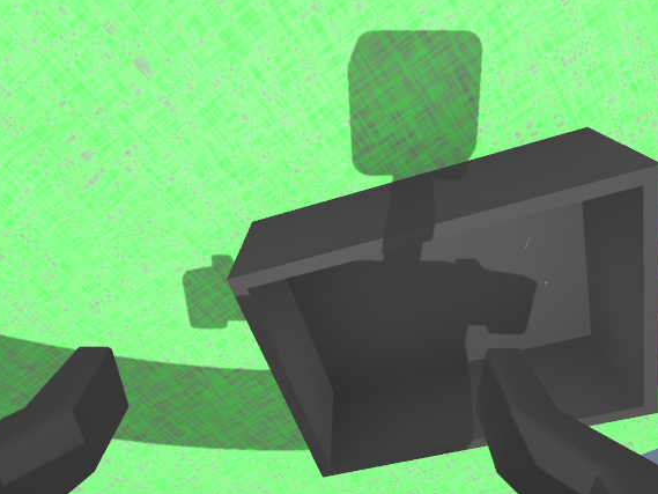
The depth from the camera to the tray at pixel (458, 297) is 204 mm.
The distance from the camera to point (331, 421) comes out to 213 mm.
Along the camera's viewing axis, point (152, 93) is 173 mm out.
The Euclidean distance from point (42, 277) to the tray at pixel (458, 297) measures 184 mm.
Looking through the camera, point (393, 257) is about 196 mm away.
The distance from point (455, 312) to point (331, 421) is 75 mm.
